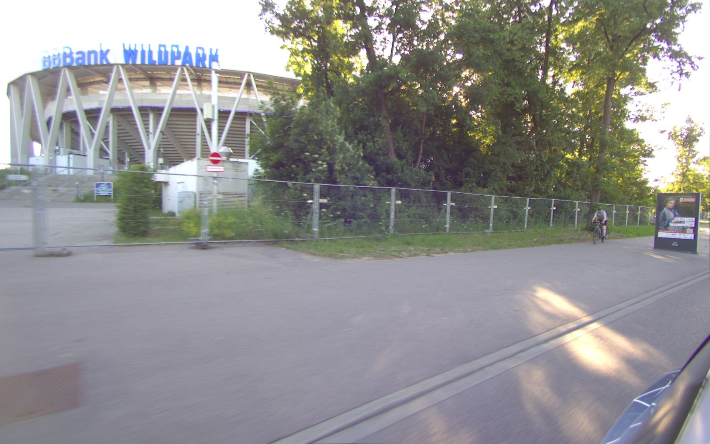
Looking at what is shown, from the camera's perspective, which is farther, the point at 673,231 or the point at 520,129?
the point at 520,129

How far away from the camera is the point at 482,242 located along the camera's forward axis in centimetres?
1397

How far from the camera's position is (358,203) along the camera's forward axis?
16.5m

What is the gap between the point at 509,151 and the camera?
22.9m

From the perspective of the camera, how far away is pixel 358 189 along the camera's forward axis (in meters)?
14.7

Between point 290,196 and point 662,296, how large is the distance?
1083cm

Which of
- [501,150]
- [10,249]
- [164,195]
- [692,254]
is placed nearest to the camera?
[10,249]

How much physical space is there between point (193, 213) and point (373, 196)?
7327mm

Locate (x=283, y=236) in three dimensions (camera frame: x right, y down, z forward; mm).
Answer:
(-2110, 567, 11655)

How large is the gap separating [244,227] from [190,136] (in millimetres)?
67877

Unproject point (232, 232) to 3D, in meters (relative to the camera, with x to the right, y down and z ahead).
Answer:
(-3.60, 0.45, 11.24)

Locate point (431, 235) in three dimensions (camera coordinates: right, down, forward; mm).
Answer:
(3348, 710, 15143)

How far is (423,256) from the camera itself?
10107 millimetres

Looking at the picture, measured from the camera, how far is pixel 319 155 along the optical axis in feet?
45.2

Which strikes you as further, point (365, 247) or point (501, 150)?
point (501, 150)

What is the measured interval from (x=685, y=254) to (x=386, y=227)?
35.9 ft

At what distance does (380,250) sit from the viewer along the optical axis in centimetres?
1097

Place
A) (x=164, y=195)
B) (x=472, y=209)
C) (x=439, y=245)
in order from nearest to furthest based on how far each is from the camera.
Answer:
(x=439, y=245)
(x=472, y=209)
(x=164, y=195)

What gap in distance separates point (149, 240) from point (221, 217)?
2.12m

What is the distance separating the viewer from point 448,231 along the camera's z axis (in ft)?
53.4

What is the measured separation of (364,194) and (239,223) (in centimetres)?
530

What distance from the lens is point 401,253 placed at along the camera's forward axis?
34.4 feet

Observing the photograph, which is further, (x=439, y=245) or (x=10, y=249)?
(x=439, y=245)
